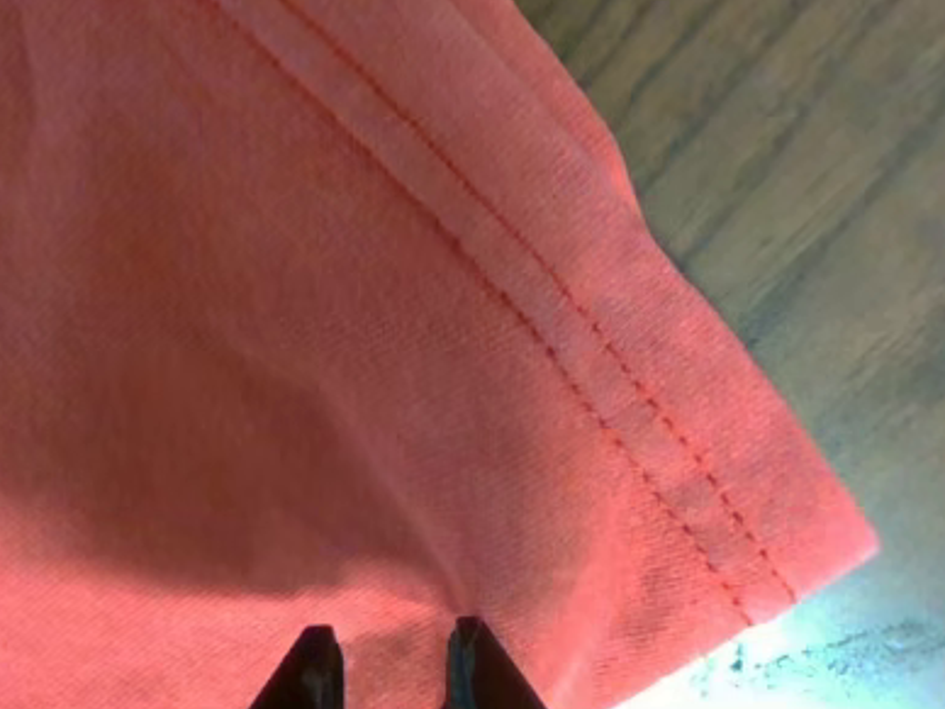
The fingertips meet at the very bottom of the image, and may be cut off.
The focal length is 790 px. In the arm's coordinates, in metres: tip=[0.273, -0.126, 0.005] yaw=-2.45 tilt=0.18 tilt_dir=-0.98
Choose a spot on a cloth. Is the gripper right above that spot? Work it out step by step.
Cloth: pixel (171, 342)
Where the gripper would land: (387, 621)
Error right in the image ≈ -0.027 m
Error up in the image ≈ 0.039 m
Image right, in the arm's axes = (cos(yaw), sin(yaw)) = (cos(-2.45), sin(-2.45)) = (-0.770, -0.638)
Image up, in the arm's axes = (-sin(yaw), cos(yaw)) = (0.638, -0.770)
Move = error right × image right + error up × image up = -0.027 × (-0.770, -0.638) + 0.039 × (0.638, -0.770) = (0.046, -0.013) m
New position = tip + move = (0.273, -0.126) + (0.046, -0.013) = (0.319, -0.139) m
Length of the move = √(0.046² + (-0.013)²) = 0.048 m
Lined up (within 0.02 m)? 0.048 ≥ 0.02, so no
